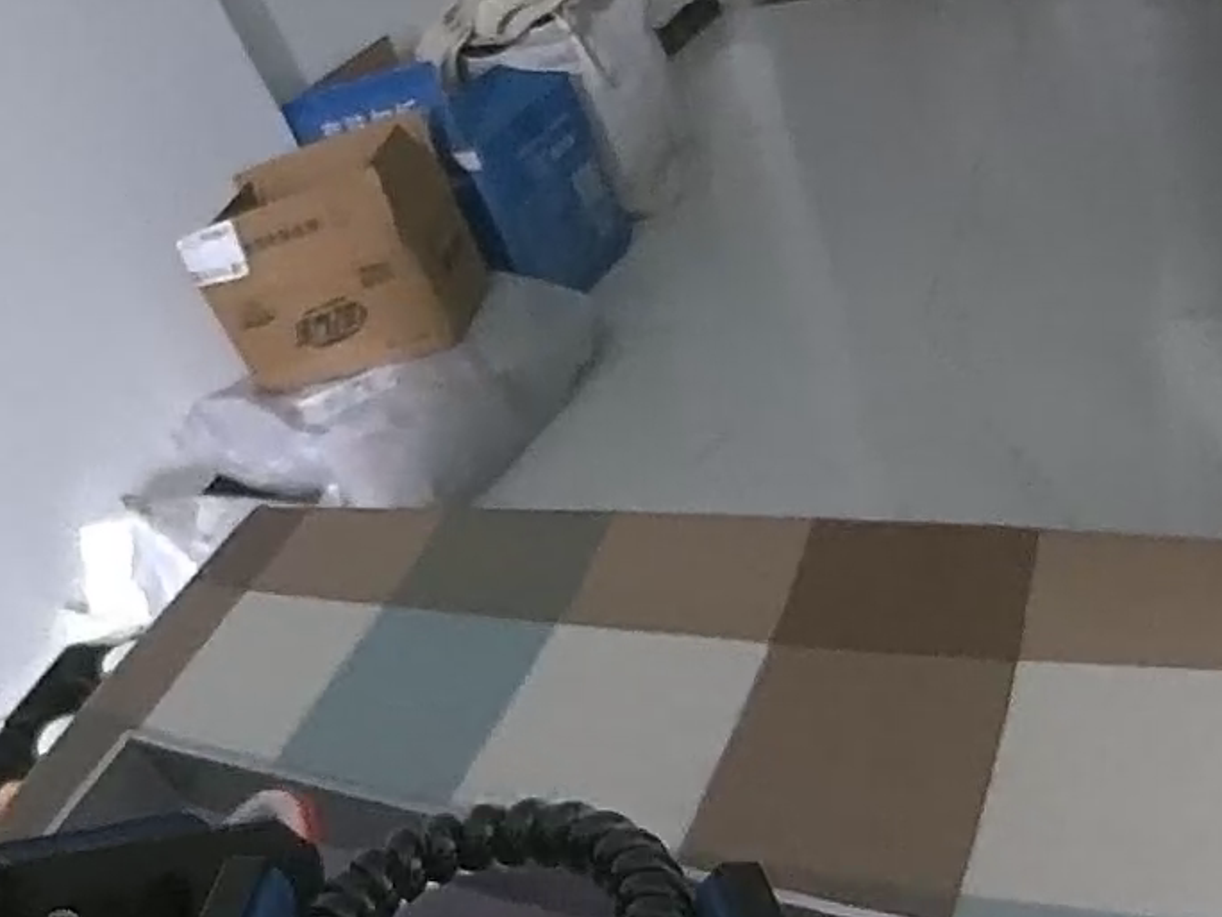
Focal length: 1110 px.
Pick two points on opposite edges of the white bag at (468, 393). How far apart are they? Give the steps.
Real size ≈ 42.1 cm
Edges: (248, 484), (596, 342)
Size in pixels = √((596 − 248)² + (484 − 342)²) = 376 px
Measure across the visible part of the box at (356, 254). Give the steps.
Real size ≈ 29.0 cm
Edges: (216, 314), (457, 211)
Size in pixels = √((457 − 216)² + (314 − 211)²) = 262 px
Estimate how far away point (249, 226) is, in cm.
110.1
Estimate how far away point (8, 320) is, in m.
1.05
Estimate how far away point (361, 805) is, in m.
0.19
